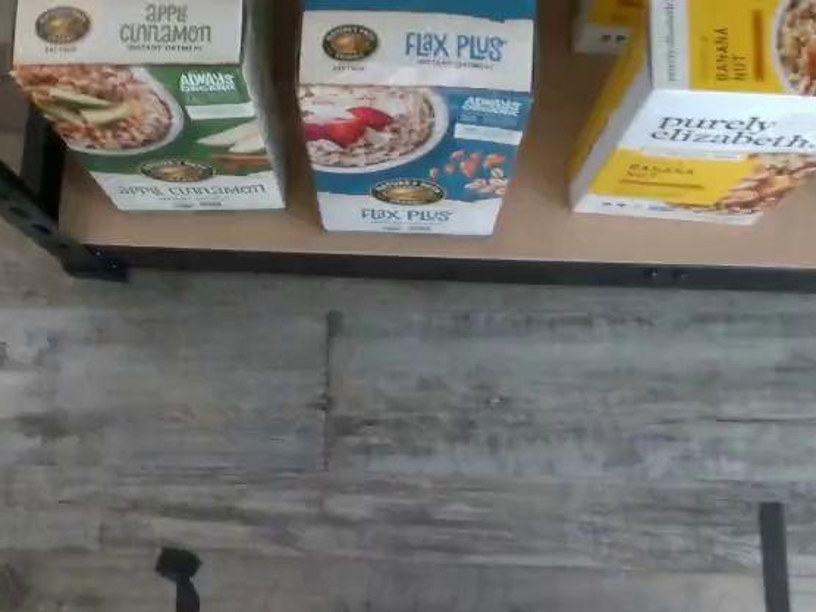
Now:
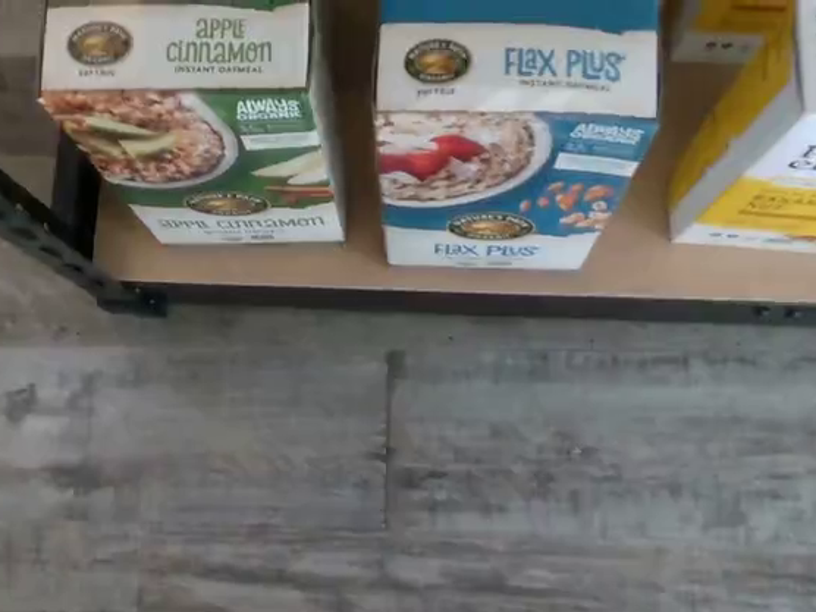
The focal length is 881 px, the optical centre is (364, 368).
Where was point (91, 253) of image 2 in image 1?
[57, 218]
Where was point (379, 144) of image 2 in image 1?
[303, 114]
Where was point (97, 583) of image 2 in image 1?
[63, 521]
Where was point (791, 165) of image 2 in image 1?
[653, 135]
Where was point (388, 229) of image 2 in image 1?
[320, 195]
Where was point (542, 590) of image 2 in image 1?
[463, 522]
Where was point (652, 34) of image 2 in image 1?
[529, 22]
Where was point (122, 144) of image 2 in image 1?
[82, 113]
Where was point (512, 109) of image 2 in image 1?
[412, 83]
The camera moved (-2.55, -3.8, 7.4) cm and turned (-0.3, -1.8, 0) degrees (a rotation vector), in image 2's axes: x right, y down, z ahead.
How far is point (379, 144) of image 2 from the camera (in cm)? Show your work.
Match in image 1: (303, 114)
Lens distortion: small
With the camera's turn undone = (303, 114) rotated by (0.3, 1.8, 0) degrees = (331, 109)
Shift in x = 331 − 379 = -48 px
Pixels from centre = 331 − 364 = -33 px
Depth = (focal length × move right − pixels from centre × move ahead) ÷ shift = (881 × (-2.55) − (-33) × 7.4) ÷ (-48) = (-2246.55 − (-244.2)) ÷ (-48) = -2002.35 ÷ (-48) = 41.7 cm
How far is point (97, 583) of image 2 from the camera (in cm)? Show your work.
Match in image 1: (63, 521)
Lens distortion: small
With the camera's turn undone = (63, 521) rotated by (0.3, 1.8, 0) degrees = (94, 515)
Shift in y = 515 − 583 = -68 px
Pixels from centre = 515 − 368 = 147 px
Depth = (focal length × move down − pixels from centre × move ahead) ÷ shift = (881 × (-3.8) − 147 × 7.4) ÷ (-68) = (-3347.8 − 1087.8) ÷ (-68) = -4435.6 ÷ (-68) = 65.2 cm
